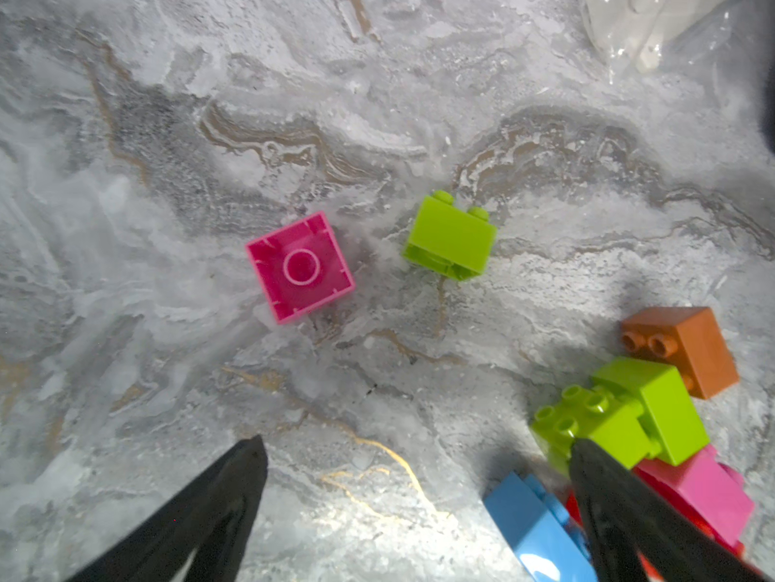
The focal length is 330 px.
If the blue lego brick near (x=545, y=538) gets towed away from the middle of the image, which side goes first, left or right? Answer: right
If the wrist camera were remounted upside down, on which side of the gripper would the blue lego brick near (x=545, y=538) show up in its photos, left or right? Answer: left
